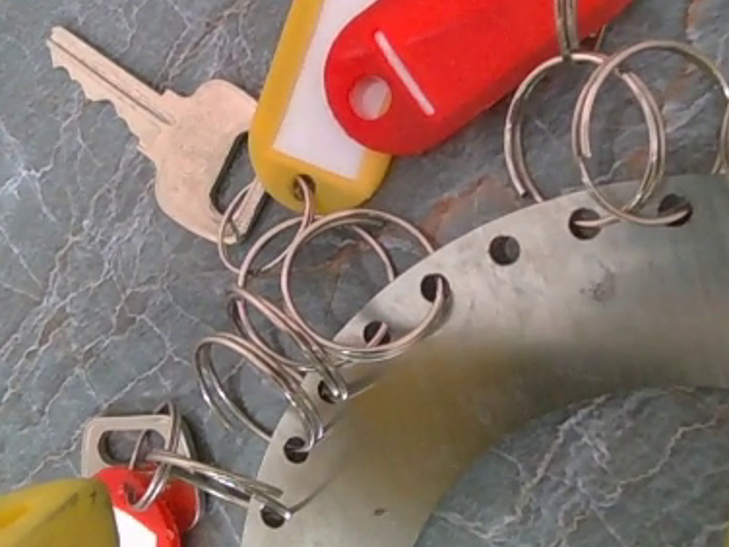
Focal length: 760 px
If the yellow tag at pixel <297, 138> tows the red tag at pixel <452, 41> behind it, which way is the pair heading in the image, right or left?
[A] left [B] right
A
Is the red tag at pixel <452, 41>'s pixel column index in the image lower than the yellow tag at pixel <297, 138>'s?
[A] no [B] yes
A
